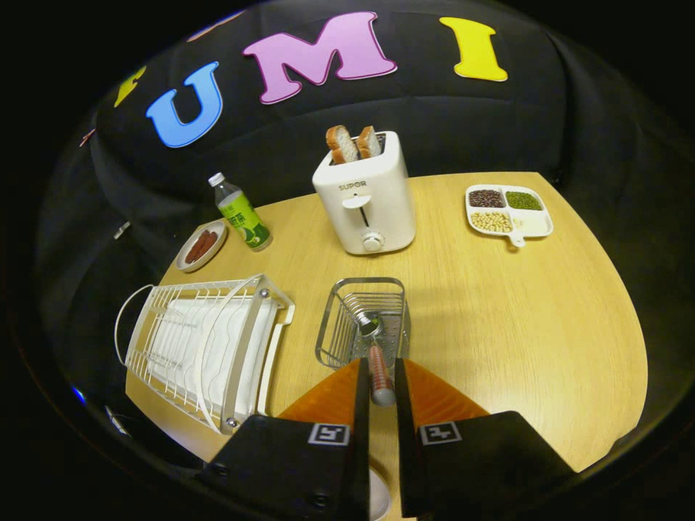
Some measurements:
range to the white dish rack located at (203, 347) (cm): 35.3
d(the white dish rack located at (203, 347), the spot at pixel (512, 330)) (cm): 49.1
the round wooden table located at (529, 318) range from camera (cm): 21.6
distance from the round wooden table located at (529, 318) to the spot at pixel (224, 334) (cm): 47.0
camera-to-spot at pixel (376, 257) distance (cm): 37.9
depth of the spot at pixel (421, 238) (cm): 37.4
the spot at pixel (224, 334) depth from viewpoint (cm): 36.3
